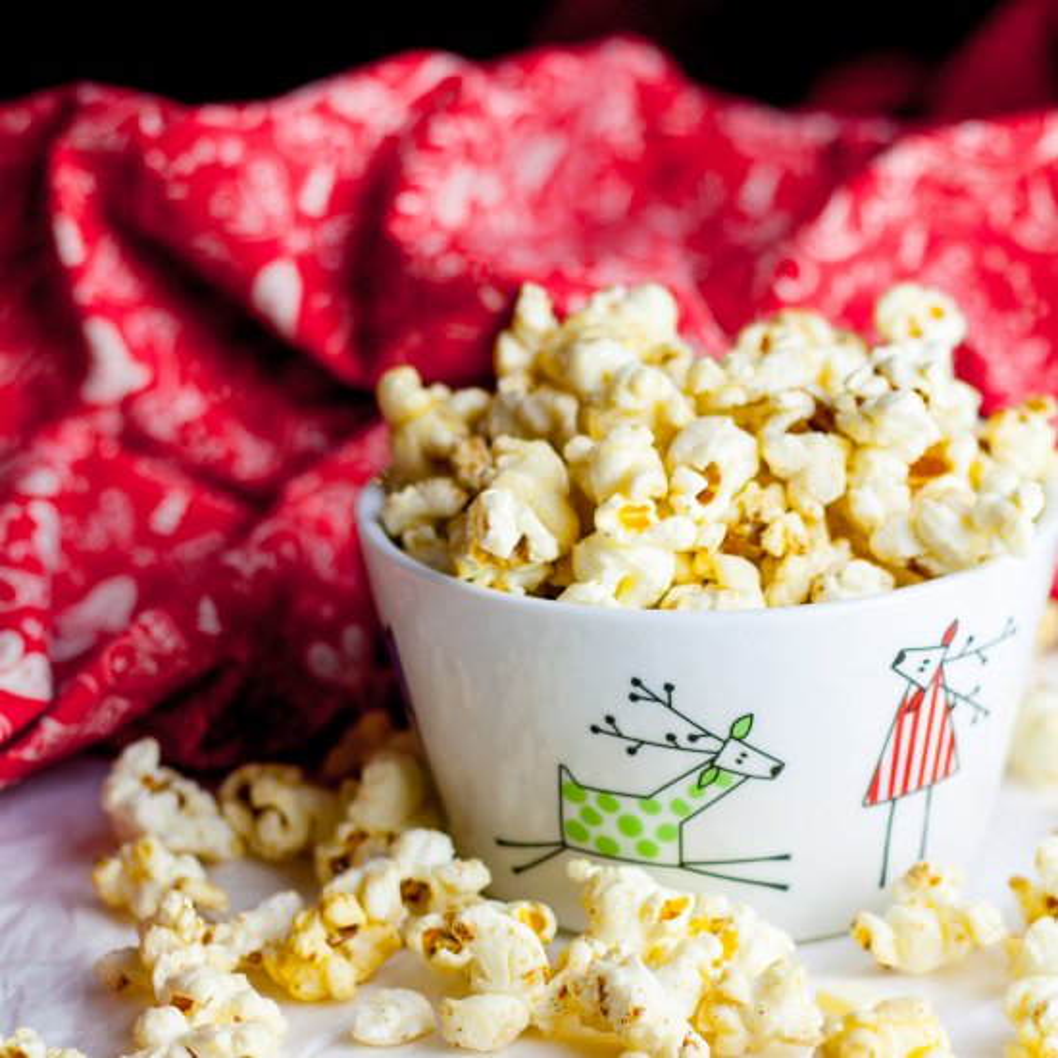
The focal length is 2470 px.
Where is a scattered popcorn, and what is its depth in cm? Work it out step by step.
Location: (928, 922)
Edge pixels: (853, 937), (997, 910)
Size in pixels = √((997 − 853)² + (937 − 910)²) = 147 px
Physical size ≈ 2.4 cm
Distance from the camera = focal length × physical size ÷ size in pixels = 2470 × 2.4 ÷ 147 = 40.3 cm
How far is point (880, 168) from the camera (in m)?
0.532
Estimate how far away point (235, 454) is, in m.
0.512
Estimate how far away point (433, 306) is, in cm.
49.3
